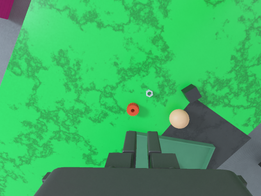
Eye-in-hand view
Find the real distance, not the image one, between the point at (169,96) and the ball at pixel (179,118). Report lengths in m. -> 0.073 m.
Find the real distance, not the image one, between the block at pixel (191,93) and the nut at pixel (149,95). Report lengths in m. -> 0.118 m.
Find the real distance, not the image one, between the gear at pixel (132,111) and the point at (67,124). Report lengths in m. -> 0.225 m.
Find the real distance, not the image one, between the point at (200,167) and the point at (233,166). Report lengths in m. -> 1.512 m.
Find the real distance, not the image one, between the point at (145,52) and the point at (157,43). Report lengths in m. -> 0.041 m.
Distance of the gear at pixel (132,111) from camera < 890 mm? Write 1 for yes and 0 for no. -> 1
